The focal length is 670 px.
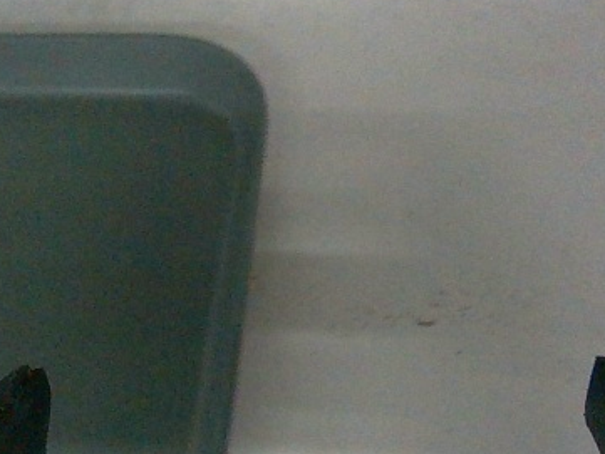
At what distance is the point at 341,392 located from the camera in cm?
15.2

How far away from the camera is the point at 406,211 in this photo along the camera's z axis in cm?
17.4

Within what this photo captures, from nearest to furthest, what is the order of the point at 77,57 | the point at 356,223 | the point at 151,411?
the point at 151,411 < the point at 356,223 < the point at 77,57

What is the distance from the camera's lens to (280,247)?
0.547ft

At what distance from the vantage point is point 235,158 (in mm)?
185

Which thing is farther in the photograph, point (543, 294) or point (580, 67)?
point (580, 67)

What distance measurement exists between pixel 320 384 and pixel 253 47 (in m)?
0.116

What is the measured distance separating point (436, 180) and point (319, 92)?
0.155 feet

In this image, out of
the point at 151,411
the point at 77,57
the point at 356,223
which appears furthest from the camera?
the point at 77,57

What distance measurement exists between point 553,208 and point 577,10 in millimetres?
85

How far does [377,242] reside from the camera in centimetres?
16.8

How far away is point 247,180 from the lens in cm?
18.1

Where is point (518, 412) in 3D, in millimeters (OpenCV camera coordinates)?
(44, 38, 140)

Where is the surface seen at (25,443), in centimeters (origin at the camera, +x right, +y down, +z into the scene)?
(-3.7, 2.9, 8.7)

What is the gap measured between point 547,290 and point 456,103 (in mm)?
66

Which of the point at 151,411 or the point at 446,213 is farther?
the point at 446,213

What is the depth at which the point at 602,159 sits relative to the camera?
0.185m

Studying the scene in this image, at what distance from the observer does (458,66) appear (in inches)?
8.23

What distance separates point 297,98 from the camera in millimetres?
203

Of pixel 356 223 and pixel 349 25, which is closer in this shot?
pixel 356 223

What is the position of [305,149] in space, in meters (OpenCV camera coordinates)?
(0.001, -0.022, 0.189)

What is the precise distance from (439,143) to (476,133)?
11 mm
